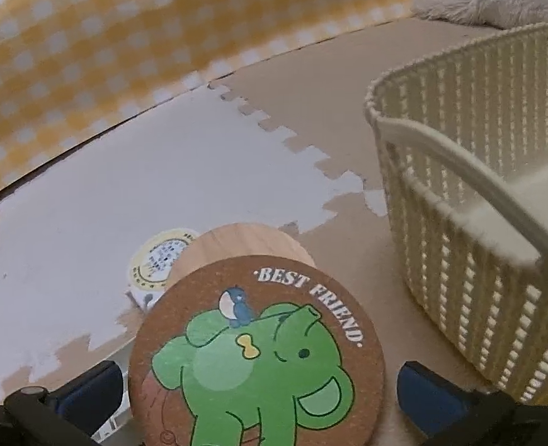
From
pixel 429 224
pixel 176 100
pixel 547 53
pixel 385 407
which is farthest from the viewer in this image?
pixel 176 100

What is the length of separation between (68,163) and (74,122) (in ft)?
0.155

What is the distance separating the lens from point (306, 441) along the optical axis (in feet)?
0.404

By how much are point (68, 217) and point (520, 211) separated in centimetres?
33.8

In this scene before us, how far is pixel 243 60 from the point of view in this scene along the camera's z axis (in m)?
0.479

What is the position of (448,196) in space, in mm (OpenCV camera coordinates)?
(92, -16, 206)

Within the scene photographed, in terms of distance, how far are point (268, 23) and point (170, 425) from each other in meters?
0.461

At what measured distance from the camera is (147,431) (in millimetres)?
128

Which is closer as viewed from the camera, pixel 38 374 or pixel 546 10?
pixel 38 374

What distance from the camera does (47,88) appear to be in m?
0.378

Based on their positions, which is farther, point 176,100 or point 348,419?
point 176,100

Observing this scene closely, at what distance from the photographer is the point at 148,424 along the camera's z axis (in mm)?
129

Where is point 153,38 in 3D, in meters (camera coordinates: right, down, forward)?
(-0.127, -0.202, 0.404)

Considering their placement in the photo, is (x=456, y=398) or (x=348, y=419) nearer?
(x=456, y=398)

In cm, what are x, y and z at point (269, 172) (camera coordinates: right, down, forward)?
(-0.3, -3.6, 29.9)

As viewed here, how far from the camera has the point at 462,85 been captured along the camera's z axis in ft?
0.578

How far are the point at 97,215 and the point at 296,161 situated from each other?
165 mm

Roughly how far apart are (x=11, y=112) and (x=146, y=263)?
0.287 meters

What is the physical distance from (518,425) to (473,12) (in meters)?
0.528

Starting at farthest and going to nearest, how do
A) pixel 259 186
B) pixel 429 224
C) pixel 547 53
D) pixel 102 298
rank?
1. pixel 259 186
2. pixel 102 298
3. pixel 547 53
4. pixel 429 224

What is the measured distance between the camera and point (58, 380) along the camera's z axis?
0.660ft

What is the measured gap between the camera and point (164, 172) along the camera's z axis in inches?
13.36

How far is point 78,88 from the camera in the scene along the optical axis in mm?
397
